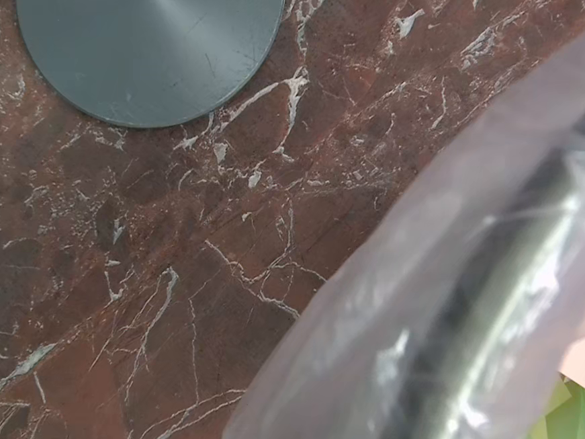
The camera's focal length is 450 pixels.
How far is the spot at <291, 109> located from the spot at <487, 48> in centimetres?
15.0 cm
Who's farther from the camera here, the spot at <487, 48> or the spot at <123, 396>?
the spot at <487, 48>
how far the spot at <123, 396> from the spot at <106, 254>
Answer in centimetres.
9.6 cm
